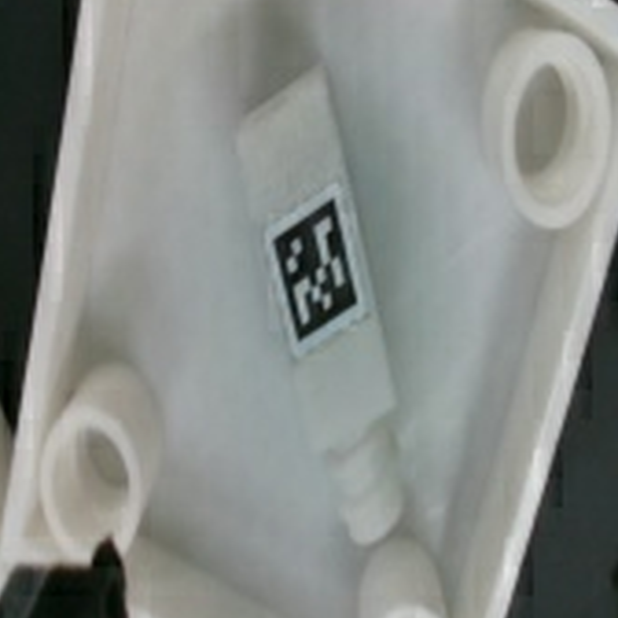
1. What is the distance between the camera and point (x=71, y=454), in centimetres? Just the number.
20.3
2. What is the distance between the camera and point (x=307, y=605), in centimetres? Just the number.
22.8
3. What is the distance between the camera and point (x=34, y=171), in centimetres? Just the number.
20.6
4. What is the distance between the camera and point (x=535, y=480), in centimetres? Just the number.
18.7
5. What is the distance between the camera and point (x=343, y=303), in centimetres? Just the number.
17.7
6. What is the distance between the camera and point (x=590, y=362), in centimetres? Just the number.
21.3
